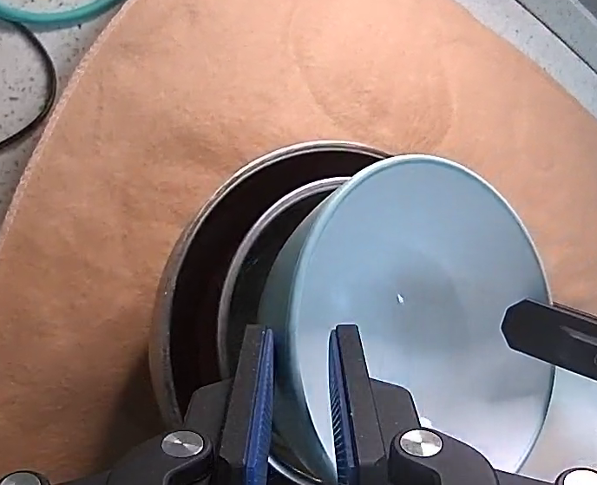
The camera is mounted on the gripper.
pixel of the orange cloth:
column 278, row 78
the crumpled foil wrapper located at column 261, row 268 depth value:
Not found
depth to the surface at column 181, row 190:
0.230m
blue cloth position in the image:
No blue cloth in this image
